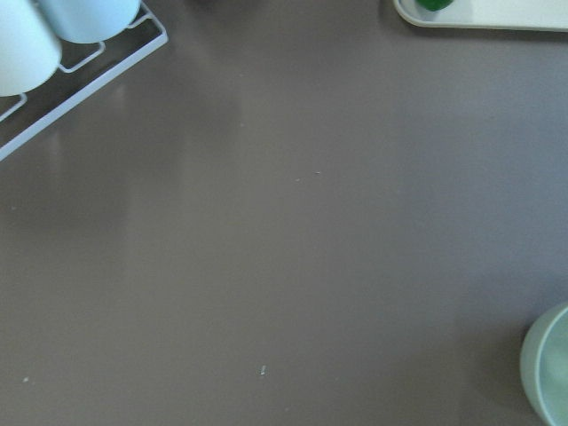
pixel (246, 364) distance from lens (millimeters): 376
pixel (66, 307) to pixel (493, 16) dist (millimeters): 519
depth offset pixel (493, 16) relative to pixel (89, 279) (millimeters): 69
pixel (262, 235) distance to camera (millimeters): 392
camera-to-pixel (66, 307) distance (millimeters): 367
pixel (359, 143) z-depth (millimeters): 413
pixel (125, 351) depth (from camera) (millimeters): 367
